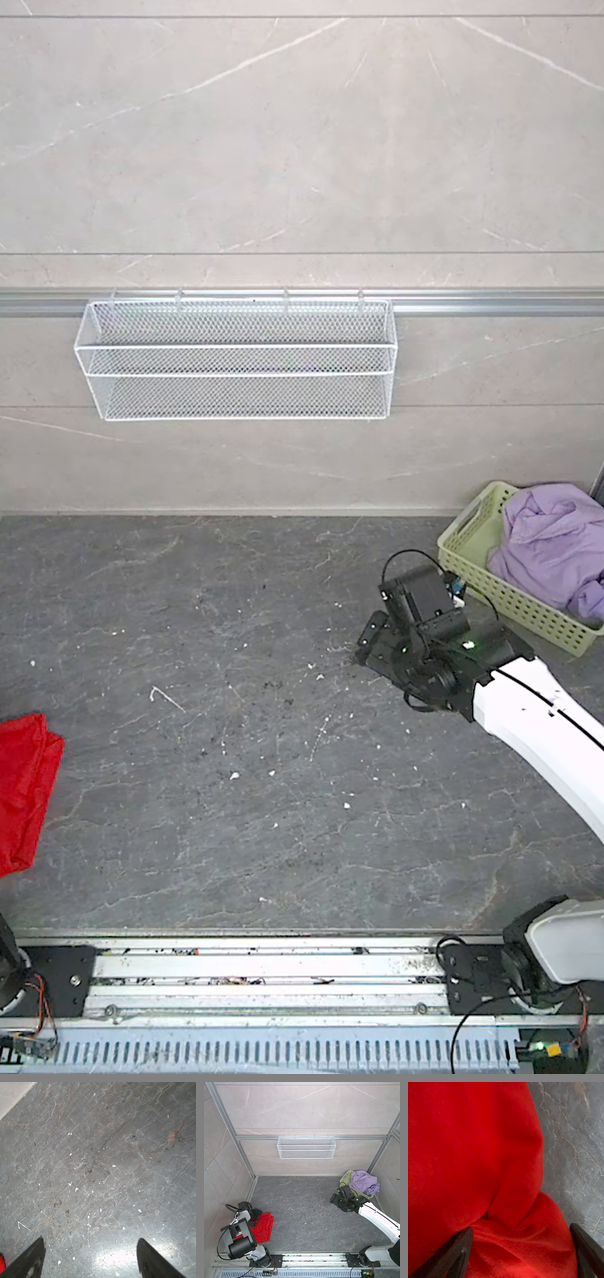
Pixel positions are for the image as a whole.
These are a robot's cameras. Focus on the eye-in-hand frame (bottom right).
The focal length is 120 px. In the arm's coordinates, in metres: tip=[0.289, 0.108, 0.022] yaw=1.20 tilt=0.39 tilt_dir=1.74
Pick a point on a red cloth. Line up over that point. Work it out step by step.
Red cloth: at (440, 1144)
Going straight down, the gripper lands at: (512, 1219)
Error right in the picture ≈ -0.046 m
Error up in the picture ≈ 0.065 m
Picture right, in the arm's axes = (cos(yaw), sin(yaw)) = (cos(1.20), sin(1.20)) = (0.362, 0.932)
Picture up, in the arm's axes = (-sin(yaw), cos(yaw)) = (-0.932, 0.362)
Move = error right × picture right + error up × picture up = -0.046 × (0.362, 0.932) + 0.065 × (-0.932, 0.362) = (-0.077, -0.019) m
Target = tip + move = (0.289, 0.108) + (-0.077, -0.019) = (0.212, 0.089) m
Distance to move = √((-0.077)² + (-0.019)²) = 0.079 m
Already lined up (within 0.02 m)? 0.079 ≥ 0.02, so no
